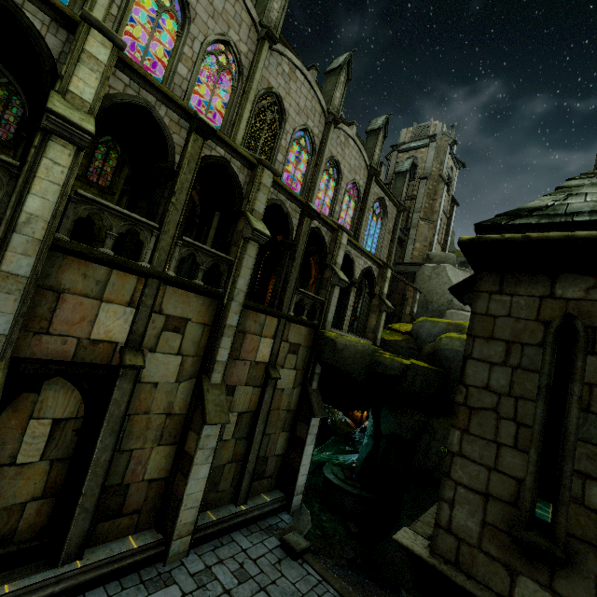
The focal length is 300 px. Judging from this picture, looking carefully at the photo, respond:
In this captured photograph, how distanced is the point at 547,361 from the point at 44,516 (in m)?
11.6

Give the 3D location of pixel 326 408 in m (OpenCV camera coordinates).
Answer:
(3.36, 13.38, 36.44)

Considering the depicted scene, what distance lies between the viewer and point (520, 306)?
3.88 metres

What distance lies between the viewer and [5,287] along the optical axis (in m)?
6.46

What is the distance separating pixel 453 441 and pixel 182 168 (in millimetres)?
10032

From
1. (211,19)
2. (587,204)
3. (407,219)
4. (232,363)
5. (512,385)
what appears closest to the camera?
(512,385)

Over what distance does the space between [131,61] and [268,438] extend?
14.5 metres

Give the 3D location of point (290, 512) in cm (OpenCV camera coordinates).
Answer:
(-37, 989, 1380)

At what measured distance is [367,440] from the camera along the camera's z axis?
1950cm

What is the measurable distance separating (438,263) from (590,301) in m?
26.4

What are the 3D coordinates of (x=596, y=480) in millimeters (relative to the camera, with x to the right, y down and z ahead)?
(3097, 1895, 3102)

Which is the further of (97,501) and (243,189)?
(243,189)

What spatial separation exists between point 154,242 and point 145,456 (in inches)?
270

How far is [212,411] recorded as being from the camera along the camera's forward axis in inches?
393

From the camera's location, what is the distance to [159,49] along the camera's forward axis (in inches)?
902

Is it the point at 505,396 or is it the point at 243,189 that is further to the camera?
the point at 243,189

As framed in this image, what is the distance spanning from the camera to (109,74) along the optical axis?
7.83 m

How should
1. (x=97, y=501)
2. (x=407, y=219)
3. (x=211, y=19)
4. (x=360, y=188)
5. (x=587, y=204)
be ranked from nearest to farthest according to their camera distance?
(x=587, y=204) < (x=97, y=501) < (x=211, y=19) < (x=360, y=188) < (x=407, y=219)

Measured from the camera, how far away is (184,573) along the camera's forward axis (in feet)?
30.3

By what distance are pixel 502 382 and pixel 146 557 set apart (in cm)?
1121

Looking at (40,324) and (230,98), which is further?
(230,98)

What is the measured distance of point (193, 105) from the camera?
26.0 m

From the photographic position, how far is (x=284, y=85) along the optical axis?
651 inches
